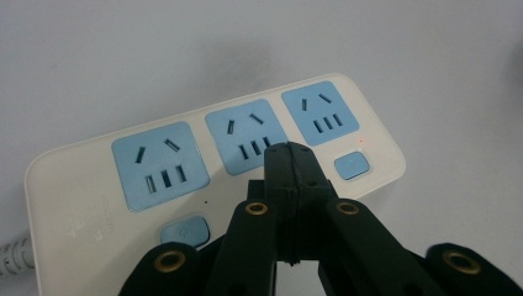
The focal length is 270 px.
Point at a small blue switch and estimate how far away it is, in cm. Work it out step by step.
Location: (350, 167)
Endpoints: (346, 155), (356, 175)
Apparent span = sqrt((356 - 346)^2 + (175 - 155)^2) = 22 px
Physical span: about 1.1 cm
Depth = focal length * physical span / apparent span = 270 * 1.1 / 22 = 13.5 cm
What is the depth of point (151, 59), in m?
0.17
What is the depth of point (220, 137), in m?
0.12
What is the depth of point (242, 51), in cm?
19.2
